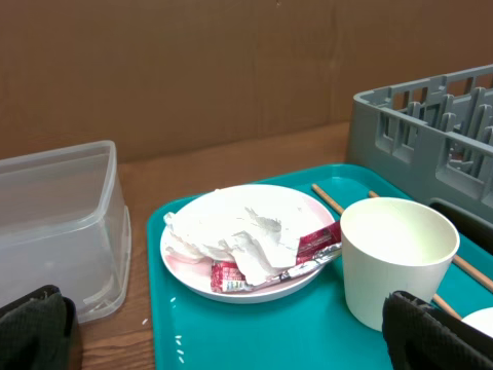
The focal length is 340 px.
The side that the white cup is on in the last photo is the right.
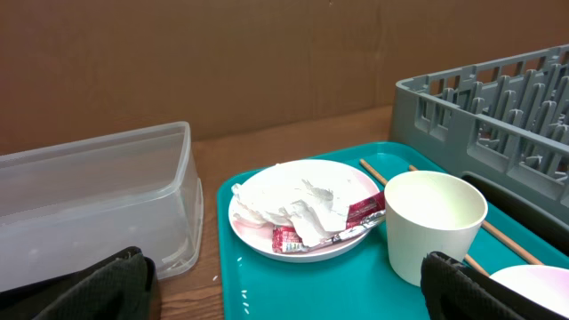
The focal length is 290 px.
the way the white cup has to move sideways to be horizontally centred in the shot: left.
